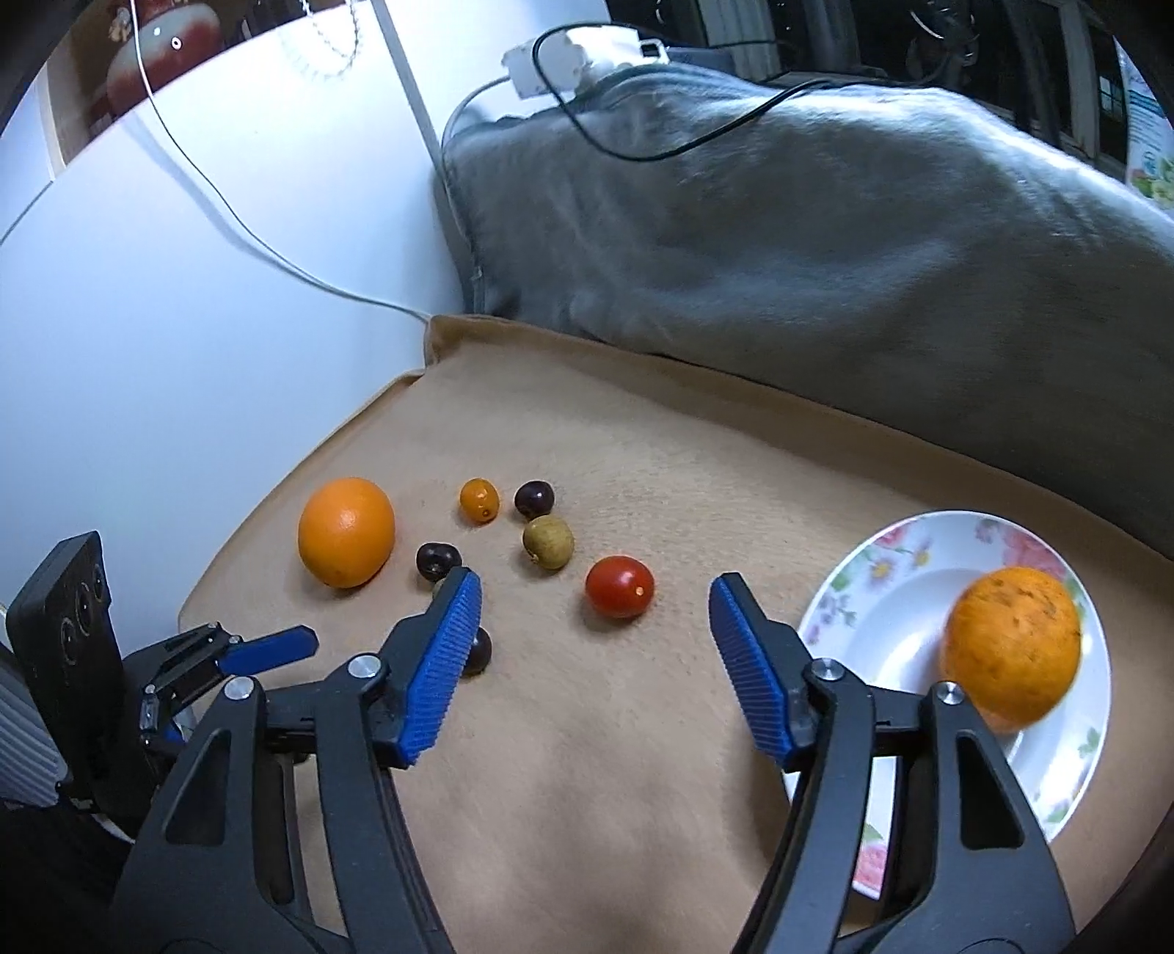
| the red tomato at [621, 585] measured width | 3.3 cm |
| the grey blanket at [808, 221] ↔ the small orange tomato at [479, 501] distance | 24.0 cm |
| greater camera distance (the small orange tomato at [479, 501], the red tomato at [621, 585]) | The small orange tomato |
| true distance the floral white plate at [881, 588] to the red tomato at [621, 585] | 12.1 cm |
